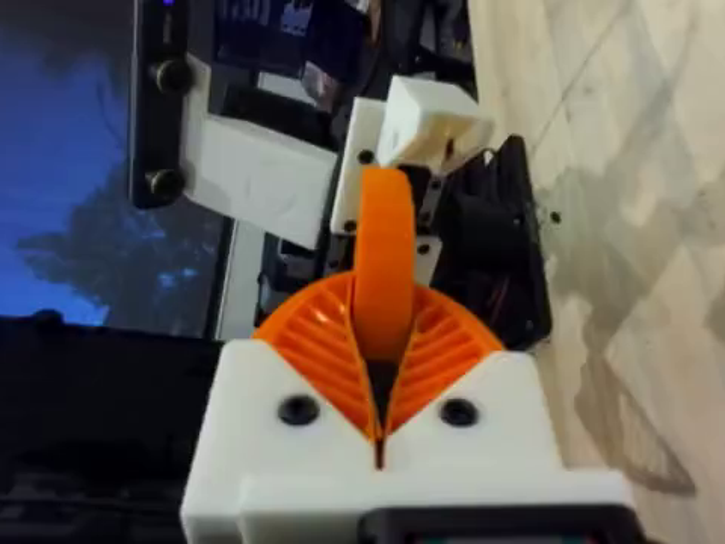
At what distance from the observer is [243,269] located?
249.7 cm

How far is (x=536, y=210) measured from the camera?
0.472 meters

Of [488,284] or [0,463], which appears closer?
[488,284]

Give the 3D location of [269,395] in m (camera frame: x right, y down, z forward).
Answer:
(-0.024, 0.031, 0.142)

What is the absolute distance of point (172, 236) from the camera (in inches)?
98.54

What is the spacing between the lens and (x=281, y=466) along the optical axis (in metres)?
0.126

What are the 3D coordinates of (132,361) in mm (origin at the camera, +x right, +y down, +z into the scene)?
(-708, 276, 1704)

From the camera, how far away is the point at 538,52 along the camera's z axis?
0.512 meters

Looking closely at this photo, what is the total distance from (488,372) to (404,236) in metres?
0.050

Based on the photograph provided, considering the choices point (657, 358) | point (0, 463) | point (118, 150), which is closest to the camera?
point (657, 358)

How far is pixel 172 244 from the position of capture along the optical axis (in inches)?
98.21

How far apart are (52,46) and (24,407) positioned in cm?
181.6

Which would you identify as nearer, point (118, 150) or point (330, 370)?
point (330, 370)

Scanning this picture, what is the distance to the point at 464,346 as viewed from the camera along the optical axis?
173mm

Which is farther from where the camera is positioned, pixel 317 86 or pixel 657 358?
pixel 317 86

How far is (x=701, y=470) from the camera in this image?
0.281m

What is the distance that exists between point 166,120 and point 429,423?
0.802 ft

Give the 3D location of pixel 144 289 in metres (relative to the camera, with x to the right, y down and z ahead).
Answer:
(-0.944, 0.075, 2.394)

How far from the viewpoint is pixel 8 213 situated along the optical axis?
90.37 inches

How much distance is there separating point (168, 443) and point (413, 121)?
5.243 feet

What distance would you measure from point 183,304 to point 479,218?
2.170 meters

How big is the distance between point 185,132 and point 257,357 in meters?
0.211

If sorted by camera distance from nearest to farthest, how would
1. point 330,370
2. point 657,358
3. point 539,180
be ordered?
1. point 330,370
2. point 657,358
3. point 539,180
